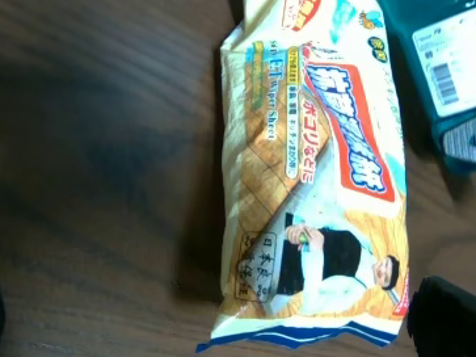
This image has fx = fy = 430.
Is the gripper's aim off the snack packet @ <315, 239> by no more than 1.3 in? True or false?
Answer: false
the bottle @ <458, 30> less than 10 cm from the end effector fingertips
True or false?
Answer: false
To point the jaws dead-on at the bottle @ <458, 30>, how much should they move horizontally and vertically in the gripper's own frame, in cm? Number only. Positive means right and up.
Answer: (14.9, 2.6)
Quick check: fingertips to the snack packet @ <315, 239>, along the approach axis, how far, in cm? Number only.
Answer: 6.7
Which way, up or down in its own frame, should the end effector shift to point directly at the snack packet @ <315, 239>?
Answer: down
